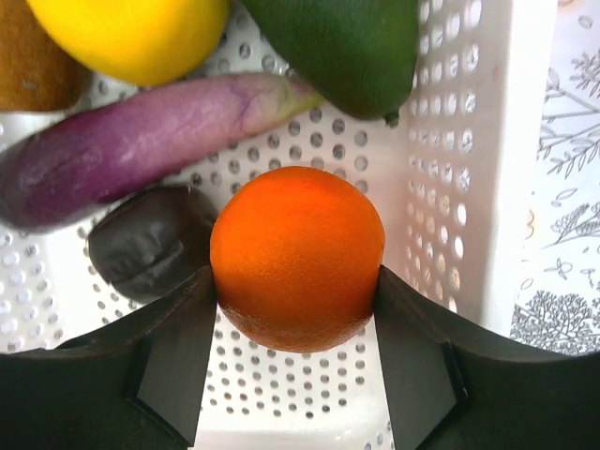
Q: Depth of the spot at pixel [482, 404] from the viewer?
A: The camera is 5.9 centimetres from the spot at pixel [482, 404].
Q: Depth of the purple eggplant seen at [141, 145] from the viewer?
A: The camera is 14.9 centimetres from the purple eggplant seen at [141, 145].
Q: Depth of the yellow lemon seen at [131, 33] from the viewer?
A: The camera is 12.1 centimetres from the yellow lemon seen at [131, 33].
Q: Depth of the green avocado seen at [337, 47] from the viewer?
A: The camera is 12.1 centimetres from the green avocado seen at [337, 47].
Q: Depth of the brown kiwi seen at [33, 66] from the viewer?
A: The camera is 14.5 centimetres from the brown kiwi seen at [33, 66].
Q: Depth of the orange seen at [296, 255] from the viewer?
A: The camera is 12.2 centimetres from the orange seen at [296, 255].
